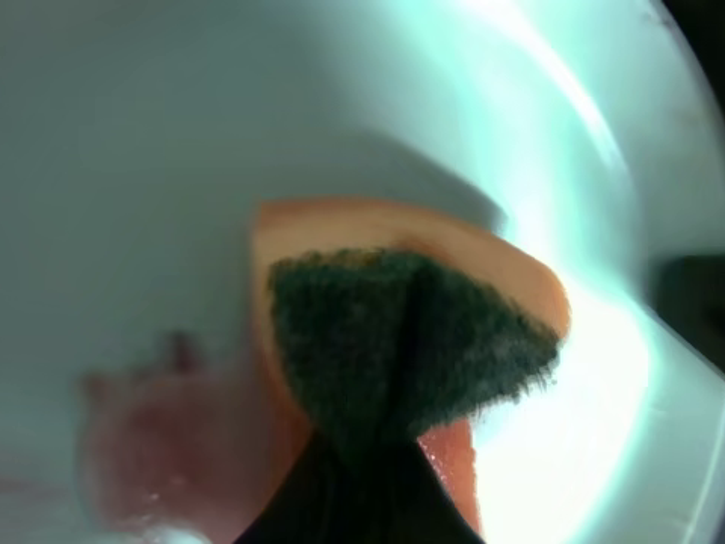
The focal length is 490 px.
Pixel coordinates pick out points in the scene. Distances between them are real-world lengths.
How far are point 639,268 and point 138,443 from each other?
4.77 inches

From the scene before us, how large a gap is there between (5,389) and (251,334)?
42 millimetres

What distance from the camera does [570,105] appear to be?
109 mm

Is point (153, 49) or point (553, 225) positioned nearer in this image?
point (153, 49)

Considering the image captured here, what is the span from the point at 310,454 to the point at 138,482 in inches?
1.69

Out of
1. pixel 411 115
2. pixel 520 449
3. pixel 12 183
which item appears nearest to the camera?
pixel 12 183

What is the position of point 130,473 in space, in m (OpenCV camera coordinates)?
(-0.045, 0.039, 0.095)

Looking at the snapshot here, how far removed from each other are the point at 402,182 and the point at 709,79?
89mm

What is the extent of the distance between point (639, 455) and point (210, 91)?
0.458 feet

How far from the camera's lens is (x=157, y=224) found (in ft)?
0.290

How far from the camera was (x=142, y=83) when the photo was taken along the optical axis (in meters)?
0.084

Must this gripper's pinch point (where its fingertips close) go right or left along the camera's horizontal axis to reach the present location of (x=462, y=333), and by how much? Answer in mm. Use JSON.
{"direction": "right", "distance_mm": 24}

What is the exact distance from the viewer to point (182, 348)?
0.316 ft

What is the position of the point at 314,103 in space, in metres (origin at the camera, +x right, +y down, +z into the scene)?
(-0.009, -0.032, 0.094)

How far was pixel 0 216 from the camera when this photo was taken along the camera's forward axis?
0.261 feet

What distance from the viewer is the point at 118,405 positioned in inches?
3.59

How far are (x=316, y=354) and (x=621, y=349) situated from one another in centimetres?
8.1

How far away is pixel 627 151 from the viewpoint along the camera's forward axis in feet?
0.380

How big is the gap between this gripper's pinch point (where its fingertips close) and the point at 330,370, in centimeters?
1.6

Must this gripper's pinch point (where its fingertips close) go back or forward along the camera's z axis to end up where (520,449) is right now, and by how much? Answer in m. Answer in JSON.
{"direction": "forward", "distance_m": 0.028}

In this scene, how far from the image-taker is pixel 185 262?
0.304ft

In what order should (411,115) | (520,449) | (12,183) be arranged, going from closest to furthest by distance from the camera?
(12,183) < (411,115) < (520,449)

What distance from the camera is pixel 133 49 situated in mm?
83

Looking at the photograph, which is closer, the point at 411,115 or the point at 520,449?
the point at 411,115

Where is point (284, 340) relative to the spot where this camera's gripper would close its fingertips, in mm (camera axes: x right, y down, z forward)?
(-15, -20, 4)

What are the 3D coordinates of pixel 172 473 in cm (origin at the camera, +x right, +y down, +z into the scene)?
(-3.9, 4.1, 10.0)
